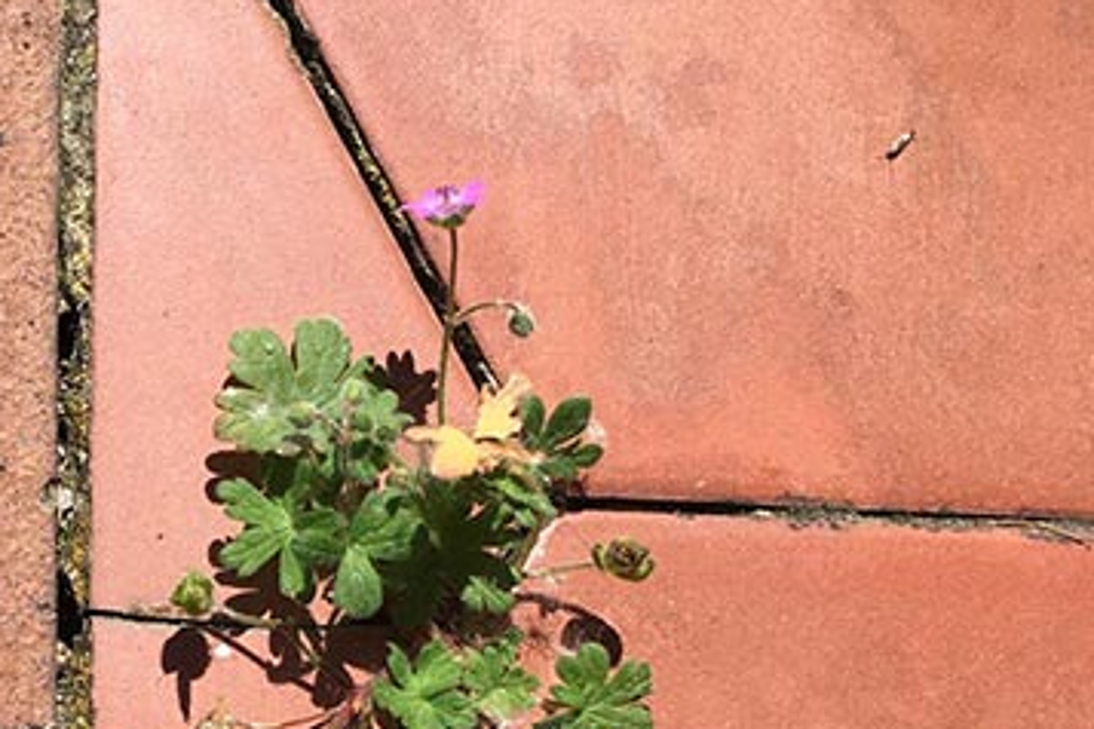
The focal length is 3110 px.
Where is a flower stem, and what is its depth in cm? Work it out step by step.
Pixel: (448, 332)
Endpoints: (439, 424), (458, 231)
Span in pixels = sqrt((458 - 439)^2 + (424 - 231)^2) = 194 px
Actual span: about 2.5 cm
Depth = focal length * actual span / span in pixels = 3110 * 2.5 / 194 = 40.1 cm
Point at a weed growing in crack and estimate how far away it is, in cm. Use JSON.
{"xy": [396, 641], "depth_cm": 41.7}
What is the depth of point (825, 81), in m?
0.427
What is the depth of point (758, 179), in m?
0.426
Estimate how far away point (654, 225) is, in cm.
42.4
